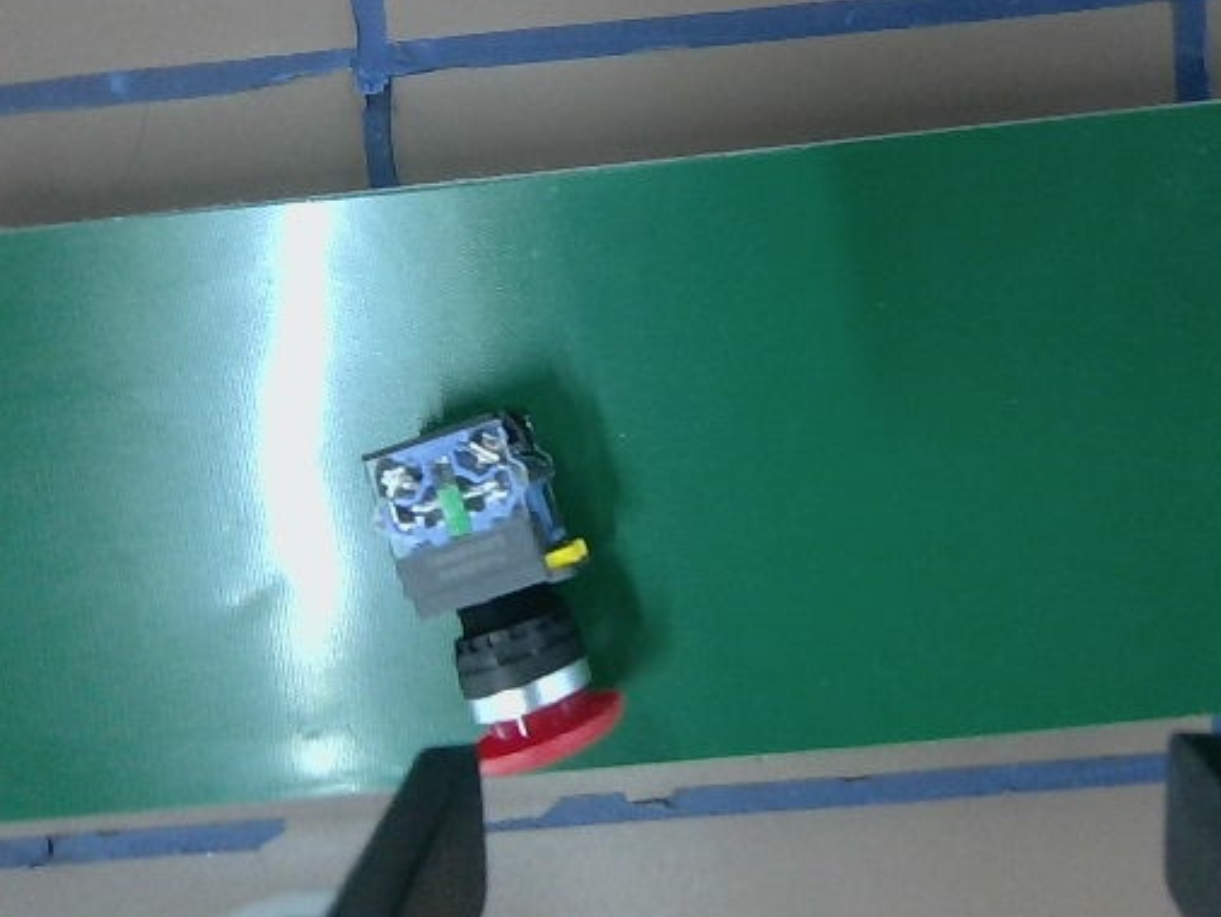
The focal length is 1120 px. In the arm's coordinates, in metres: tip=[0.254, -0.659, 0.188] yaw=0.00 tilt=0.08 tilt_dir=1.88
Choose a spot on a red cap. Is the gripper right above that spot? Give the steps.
Red cap: pixel (553, 732)
Spot straight below the gripper: (795, 574)
Offset right in the picture ≈ -0.058 m
Offset up in the picture ≈ -0.034 m
Picture right, in the arm's axes = (cos(yaw), sin(yaw)) = (cos(0.00), sin(0.00)) = (1.000, 0.000)
Picture up, in the arm's axes = (-sin(yaw), cos(yaw)) = (0.000, 1.000)
Move = offset right × picture right + offset up × picture up = -0.058 × (1.000, 0.000) + (-0.034) × (0.000, 1.000) = (-0.058, -0.034) m
Target = tip + move = (0.254, -0.659) + (-0.058, -0.034) = (0.196, -0.693) m
Length of the move = √((-0.058)² + (-0.034)²) = 0.067 m
Lined up (within 0.02 m)? 0.067 ≥ 0.02, so no
